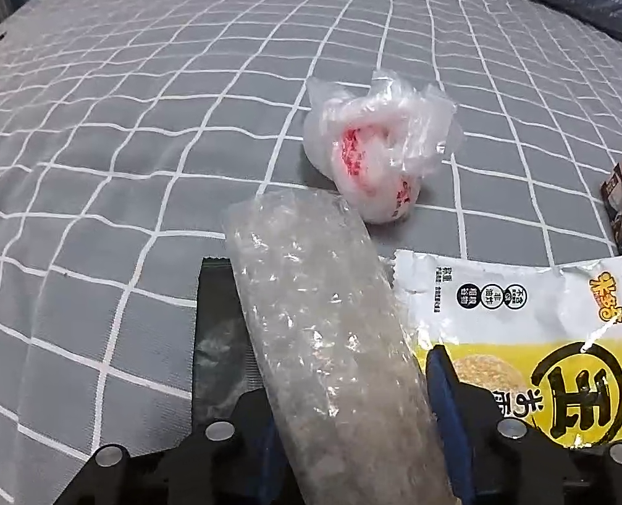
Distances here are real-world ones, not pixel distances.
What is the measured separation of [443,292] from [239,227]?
8.4cm

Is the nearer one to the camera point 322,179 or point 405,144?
point 405,144

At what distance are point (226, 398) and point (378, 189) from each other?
0.10 metres

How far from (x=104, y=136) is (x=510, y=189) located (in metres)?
0.25

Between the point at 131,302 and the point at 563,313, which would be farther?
the point at 131,302

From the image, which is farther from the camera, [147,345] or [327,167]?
[327,167]

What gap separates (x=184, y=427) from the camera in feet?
0.39

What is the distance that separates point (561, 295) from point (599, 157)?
0.18m

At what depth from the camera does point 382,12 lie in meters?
0.36

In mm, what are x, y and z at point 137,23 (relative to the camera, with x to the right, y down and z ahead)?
(-206, -258, 343)

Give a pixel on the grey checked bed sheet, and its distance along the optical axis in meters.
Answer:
(90, 142), 0.210 meters

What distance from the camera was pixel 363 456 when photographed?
3.08 inches

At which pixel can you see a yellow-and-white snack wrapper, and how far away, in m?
(529, 346), 0.127 m

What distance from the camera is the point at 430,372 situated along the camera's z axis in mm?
96

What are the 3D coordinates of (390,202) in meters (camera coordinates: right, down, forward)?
(0.033, -0.021, 0.156)

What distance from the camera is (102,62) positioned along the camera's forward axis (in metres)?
0.28

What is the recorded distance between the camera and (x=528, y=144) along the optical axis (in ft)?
0.73

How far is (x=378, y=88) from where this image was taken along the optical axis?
14.8 centimetres

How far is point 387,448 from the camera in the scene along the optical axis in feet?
0.26
